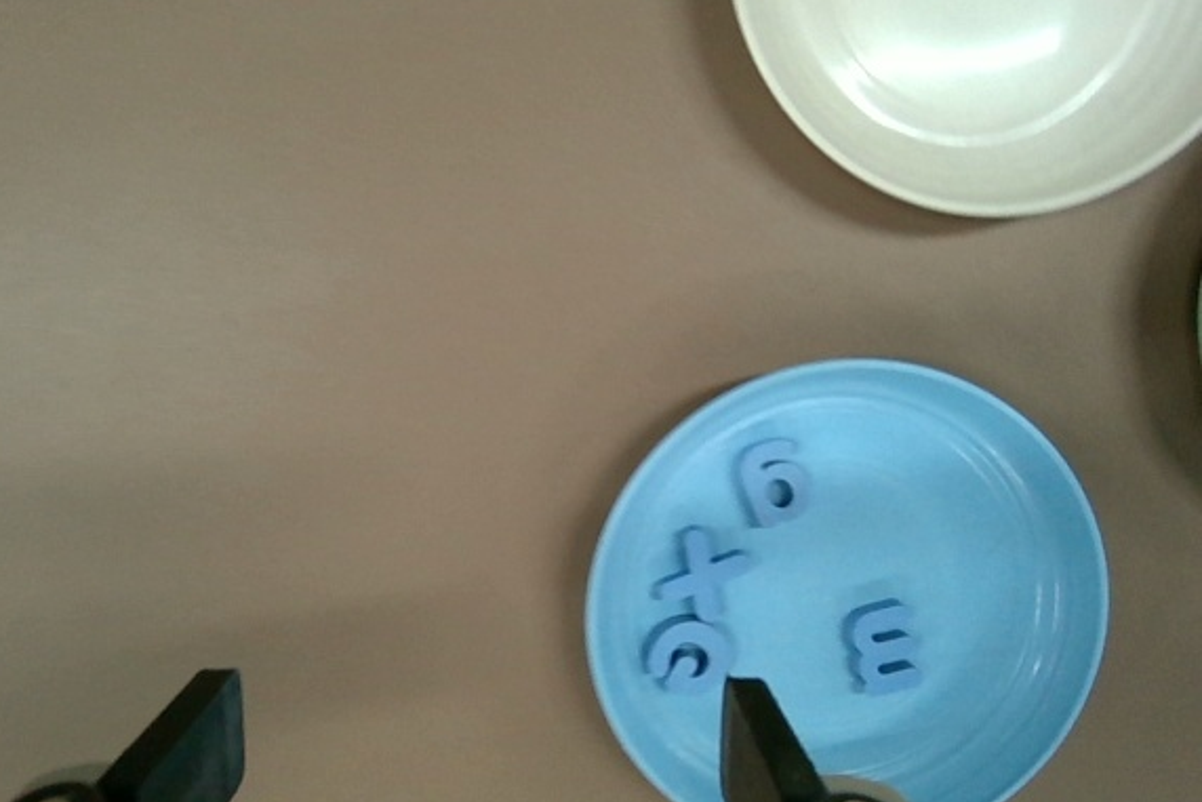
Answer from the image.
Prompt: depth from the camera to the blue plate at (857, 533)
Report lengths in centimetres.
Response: 32.7 cm

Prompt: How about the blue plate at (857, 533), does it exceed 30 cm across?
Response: no

